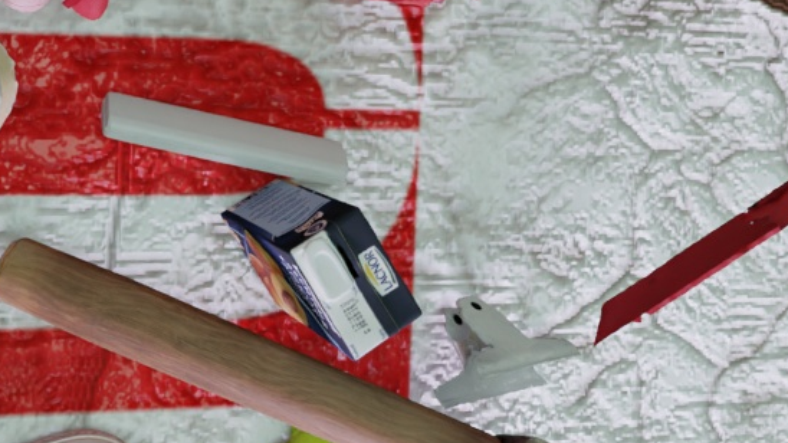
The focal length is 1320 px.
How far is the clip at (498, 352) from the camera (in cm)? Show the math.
Edge pixels: (434, 396), (580, 348)
Actual size ~ 8.2 cm
Size in pixels = sqrt((580 - 434)**2 + (396 - 348)**2) = 154 px
Depth = focal length * actual size / size in pixels = 1320 * 8.2 / 154 = 70.3 cm
